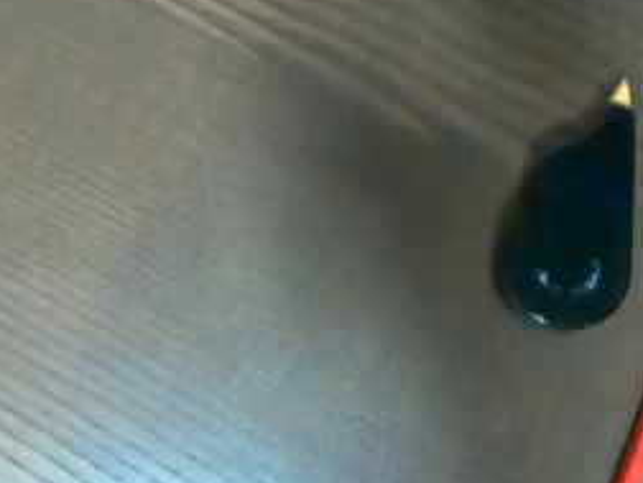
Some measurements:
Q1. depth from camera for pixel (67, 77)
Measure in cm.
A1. 32.2 centimetres

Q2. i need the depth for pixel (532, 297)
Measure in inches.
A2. 11.6 inches

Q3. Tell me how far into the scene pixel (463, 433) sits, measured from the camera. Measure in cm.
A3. 30.1 centimetres

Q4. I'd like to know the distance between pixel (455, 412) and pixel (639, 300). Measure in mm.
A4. 80 millimetres

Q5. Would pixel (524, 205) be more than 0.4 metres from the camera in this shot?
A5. No

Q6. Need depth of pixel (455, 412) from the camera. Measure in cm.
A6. 30.2 centimetres

